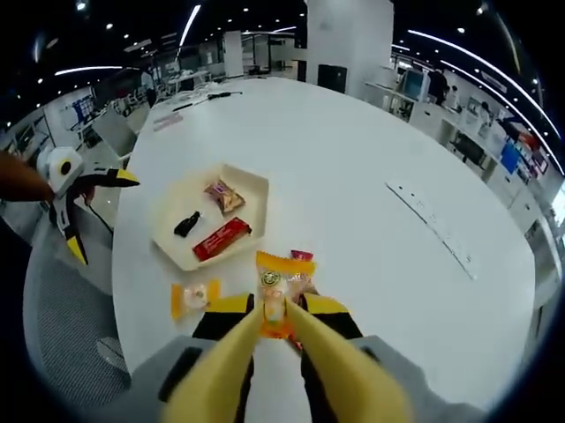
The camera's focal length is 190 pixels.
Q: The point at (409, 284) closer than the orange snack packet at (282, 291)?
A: no
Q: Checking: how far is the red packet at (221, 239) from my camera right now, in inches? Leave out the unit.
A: 10.0
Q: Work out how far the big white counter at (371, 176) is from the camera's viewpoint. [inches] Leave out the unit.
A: 15.0
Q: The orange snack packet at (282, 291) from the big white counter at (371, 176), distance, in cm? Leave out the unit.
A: 36.0
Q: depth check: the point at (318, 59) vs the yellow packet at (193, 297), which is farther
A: point at (318, 59)
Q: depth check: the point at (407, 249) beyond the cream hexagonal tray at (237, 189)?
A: no
